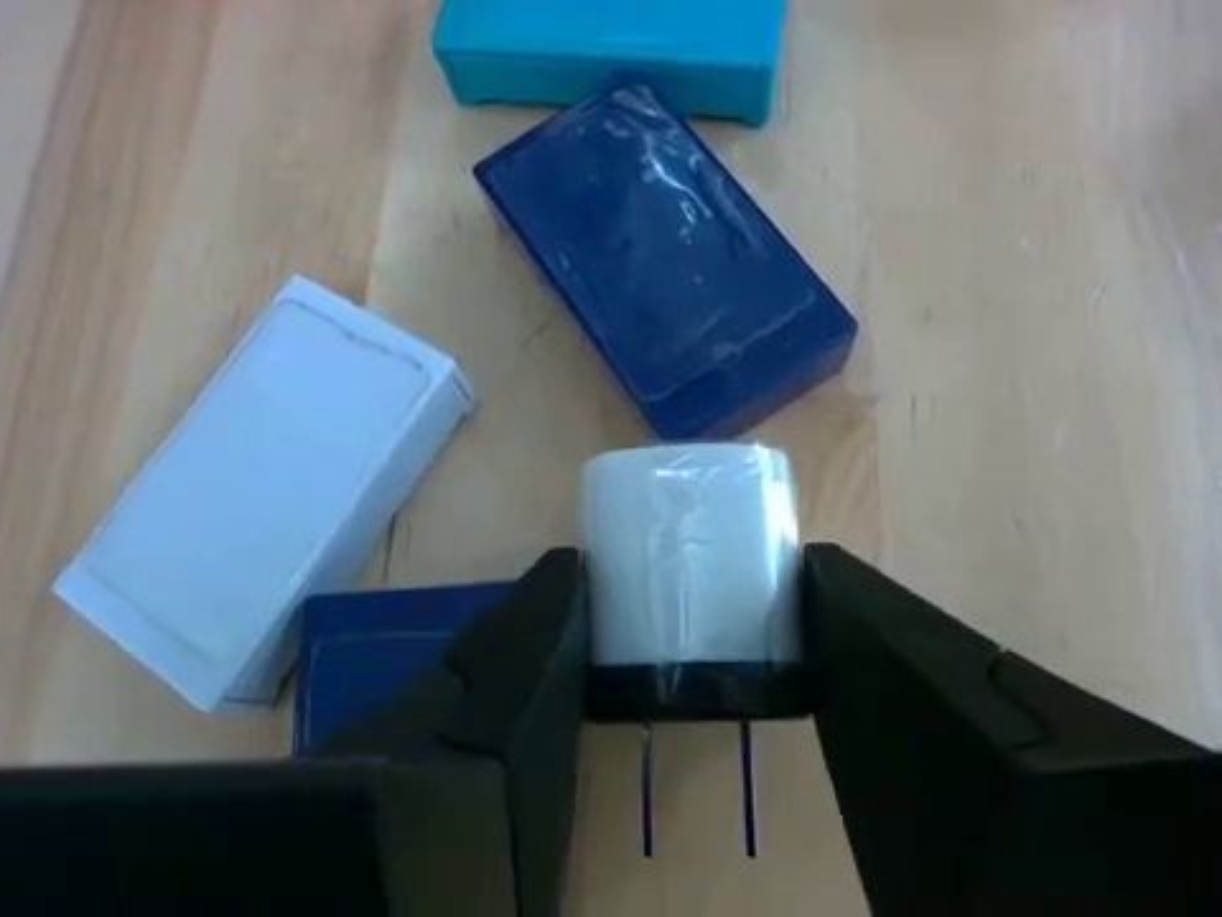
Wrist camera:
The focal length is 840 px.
Input: Can you estimate how long the flat white block at (260, 520) is? [centimeters]
Output: 6.2 cm
Input: closest to cam between the dark blue block at (668, 255) and the small white cube-shaped plug at (691, 561)?
Output: The small white cube-shaped plug
Input: narrower than 9 cm, the flat white block at (260, 520)?
Output: Yep
Input: How far is the small white cube-shaped plug at (691, 561) located from the flat white block at (260, 520)? [centimeters]
Output: 6.8 cm
Input: Where along the depth axis is the flat white block at (260, 520), counting from the camera? [centimeters]
Output: 12.4 cm
